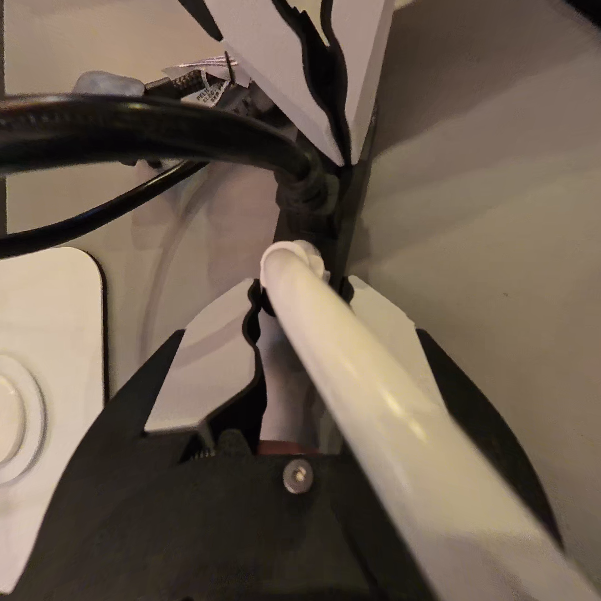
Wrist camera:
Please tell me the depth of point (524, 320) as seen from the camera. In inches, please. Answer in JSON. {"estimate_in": 5.1}
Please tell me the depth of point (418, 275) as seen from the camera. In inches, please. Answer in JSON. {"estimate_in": 5.5}
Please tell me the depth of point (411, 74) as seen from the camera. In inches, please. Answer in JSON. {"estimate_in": 5.7}
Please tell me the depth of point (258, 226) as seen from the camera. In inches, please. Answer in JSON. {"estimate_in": 6.1}
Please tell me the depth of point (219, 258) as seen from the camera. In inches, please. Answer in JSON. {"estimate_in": 6.3}
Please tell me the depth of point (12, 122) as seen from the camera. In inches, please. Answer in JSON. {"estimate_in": 1.3}
